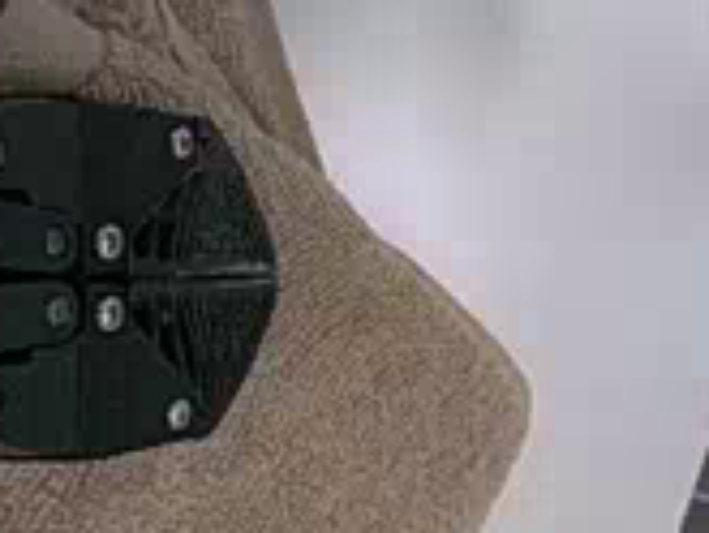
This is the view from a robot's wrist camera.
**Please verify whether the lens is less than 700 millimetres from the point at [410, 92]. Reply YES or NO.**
YES

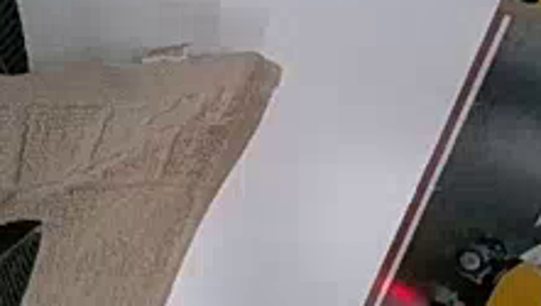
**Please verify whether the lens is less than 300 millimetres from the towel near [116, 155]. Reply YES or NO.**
YES

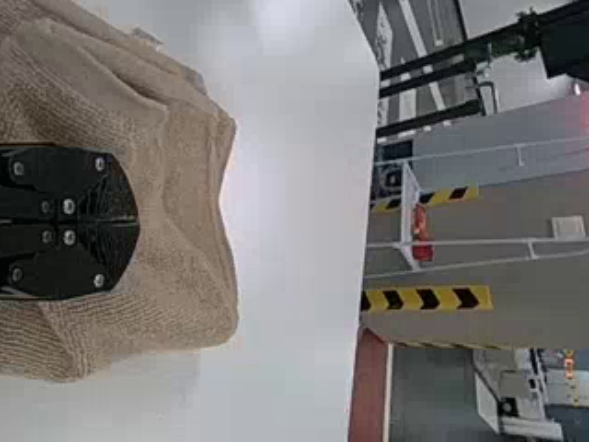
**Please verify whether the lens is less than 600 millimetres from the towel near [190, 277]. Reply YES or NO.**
YES

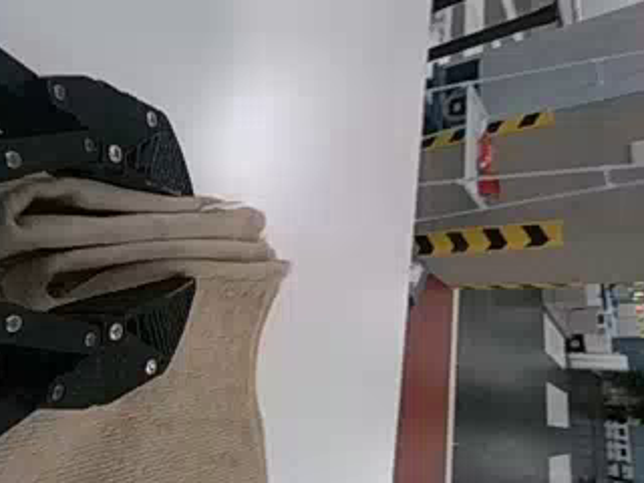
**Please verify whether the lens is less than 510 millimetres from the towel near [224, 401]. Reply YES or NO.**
YES

